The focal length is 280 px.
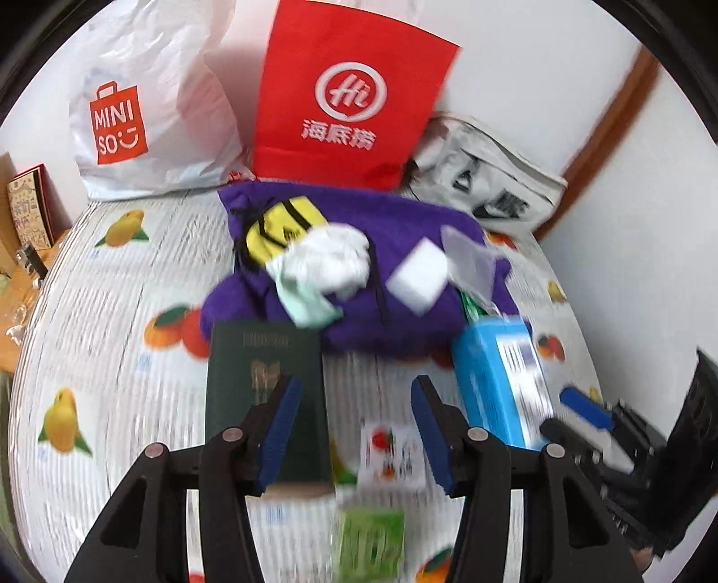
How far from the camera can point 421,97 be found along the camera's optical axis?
27.1 cm

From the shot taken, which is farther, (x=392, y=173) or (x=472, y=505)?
(x=392, y=173)

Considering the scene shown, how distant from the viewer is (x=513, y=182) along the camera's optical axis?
1.258ft

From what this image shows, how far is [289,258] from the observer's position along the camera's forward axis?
0.216 m

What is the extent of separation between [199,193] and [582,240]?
0.839 metres

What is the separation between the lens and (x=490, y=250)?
35.2 cm

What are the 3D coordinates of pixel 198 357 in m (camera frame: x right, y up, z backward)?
(-0.137, -0.040, -0.212)

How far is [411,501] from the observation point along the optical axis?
7.87 inches

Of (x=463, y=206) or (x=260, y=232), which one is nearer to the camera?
(x=260, y=232)

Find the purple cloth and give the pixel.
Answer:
[359,287]

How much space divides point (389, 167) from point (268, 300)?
274 mm

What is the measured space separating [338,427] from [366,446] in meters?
0.029

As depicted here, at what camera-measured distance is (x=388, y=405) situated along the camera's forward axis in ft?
0.807

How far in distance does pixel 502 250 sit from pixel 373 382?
0.382 meters

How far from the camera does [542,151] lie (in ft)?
1.514

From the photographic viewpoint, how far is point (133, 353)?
19.0 centimetres

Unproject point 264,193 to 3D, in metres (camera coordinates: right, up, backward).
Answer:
(-0.106, 0.139, -0.291)
